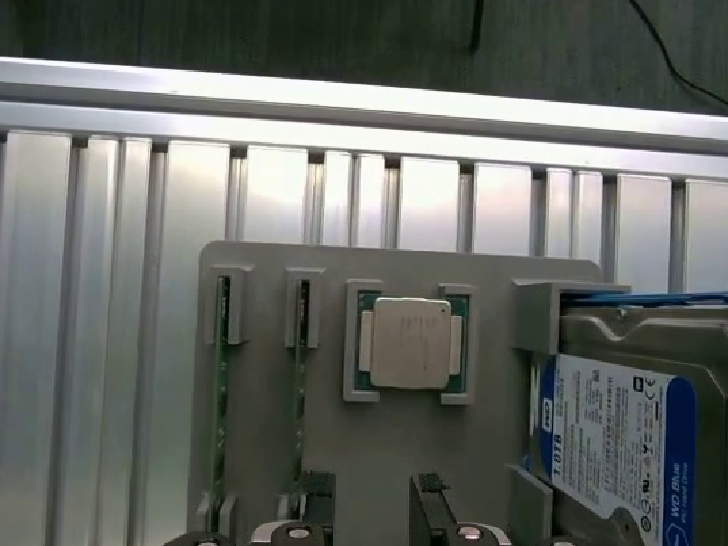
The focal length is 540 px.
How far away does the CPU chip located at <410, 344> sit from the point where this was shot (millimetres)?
255 mm
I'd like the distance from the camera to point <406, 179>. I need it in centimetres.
28.2 cm
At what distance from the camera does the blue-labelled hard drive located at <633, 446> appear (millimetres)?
184 mm
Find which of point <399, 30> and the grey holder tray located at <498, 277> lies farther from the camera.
point <399, 30>
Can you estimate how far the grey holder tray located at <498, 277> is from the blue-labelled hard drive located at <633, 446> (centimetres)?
11.2 cm
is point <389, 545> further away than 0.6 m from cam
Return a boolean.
false
